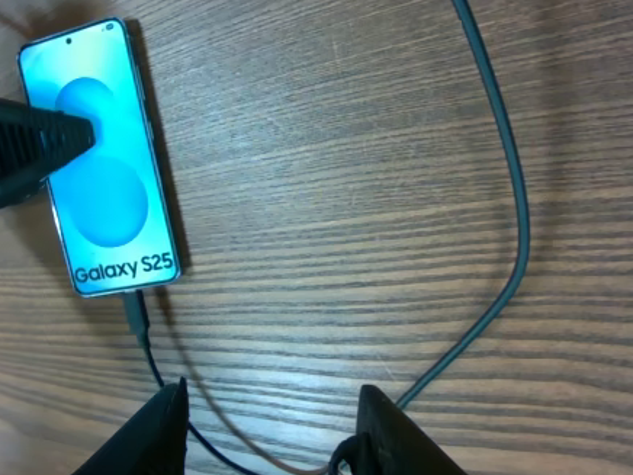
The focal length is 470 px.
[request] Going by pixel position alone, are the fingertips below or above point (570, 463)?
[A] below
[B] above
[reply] [B]
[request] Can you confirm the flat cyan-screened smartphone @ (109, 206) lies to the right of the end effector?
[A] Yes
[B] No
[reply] [B]
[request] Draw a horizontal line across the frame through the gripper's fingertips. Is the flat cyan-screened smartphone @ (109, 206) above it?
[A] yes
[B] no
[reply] [A]
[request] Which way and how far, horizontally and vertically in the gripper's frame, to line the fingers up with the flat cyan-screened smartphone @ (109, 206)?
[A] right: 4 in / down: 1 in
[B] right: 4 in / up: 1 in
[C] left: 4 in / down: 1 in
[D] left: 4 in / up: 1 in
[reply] [C]
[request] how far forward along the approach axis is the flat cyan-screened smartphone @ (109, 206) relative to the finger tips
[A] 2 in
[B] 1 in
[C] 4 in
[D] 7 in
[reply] [D]
